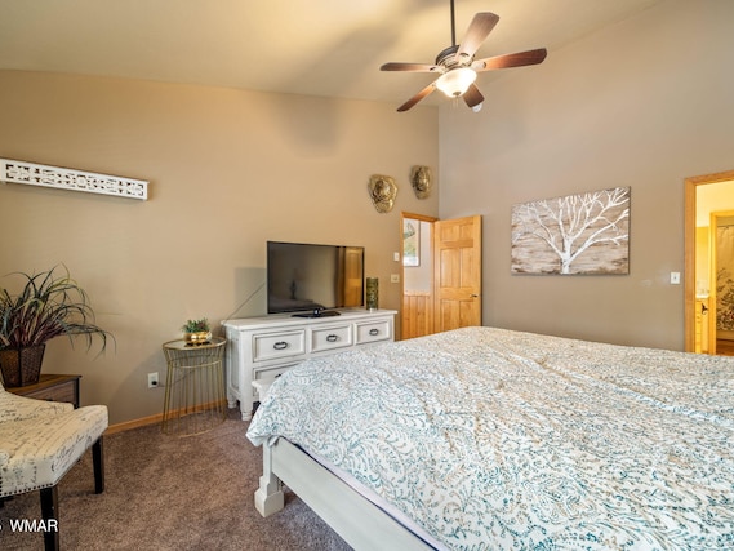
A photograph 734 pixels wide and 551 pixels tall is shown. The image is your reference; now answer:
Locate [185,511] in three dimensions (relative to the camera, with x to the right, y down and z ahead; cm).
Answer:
(-89, 116, 166)

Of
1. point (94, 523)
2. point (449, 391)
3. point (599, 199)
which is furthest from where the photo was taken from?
point (599, 199)

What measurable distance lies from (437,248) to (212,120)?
3.02 metres

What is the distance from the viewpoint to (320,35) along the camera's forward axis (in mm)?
2559

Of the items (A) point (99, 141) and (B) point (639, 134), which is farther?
(B) point (639, 134)

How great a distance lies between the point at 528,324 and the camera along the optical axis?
3.73 m

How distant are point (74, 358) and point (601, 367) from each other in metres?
3.26

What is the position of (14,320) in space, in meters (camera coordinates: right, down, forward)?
(-1.97, 0.25, 1.88)

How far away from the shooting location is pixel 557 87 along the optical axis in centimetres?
348

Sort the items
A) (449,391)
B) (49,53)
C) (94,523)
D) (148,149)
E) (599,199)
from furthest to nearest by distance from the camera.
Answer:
(599,199)
(148,149)
(49,53)
(94,523)
(449,391)

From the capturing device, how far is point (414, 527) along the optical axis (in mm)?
1007

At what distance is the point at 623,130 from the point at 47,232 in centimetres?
469

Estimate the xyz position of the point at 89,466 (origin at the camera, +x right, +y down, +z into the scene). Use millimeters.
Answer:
(-1668, 1150, 2031)

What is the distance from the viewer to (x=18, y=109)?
2.20 m

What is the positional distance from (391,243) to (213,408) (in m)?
2.57

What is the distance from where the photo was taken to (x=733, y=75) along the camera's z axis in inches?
101

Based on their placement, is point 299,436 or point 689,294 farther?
point 689,294

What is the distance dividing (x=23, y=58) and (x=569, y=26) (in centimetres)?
419

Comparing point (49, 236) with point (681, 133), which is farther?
point (681, 133)

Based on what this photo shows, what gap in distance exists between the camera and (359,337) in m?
3.35

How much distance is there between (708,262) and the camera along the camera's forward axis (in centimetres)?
474

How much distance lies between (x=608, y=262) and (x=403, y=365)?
8.70 ft

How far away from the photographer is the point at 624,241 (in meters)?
3.08
